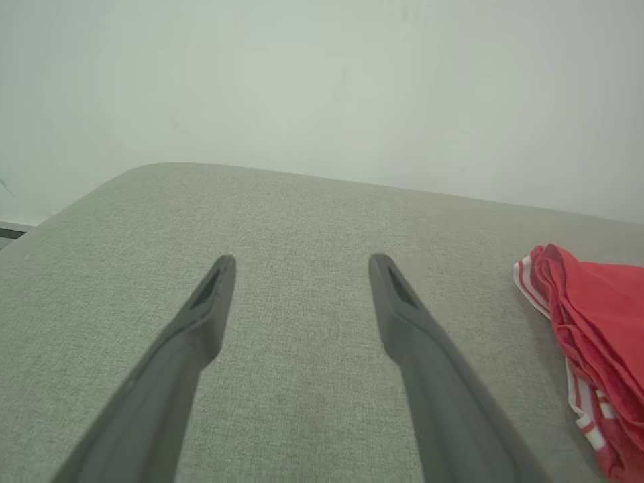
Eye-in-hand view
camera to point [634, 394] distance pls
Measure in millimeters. About 190 millimeters
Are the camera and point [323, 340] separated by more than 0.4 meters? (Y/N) N
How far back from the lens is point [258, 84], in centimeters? About 59.7 centimeters
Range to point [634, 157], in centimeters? About 64.6 centimeters
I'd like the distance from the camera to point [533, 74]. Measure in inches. About 23.0 inches
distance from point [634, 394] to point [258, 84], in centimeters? About 63.2 centimeters
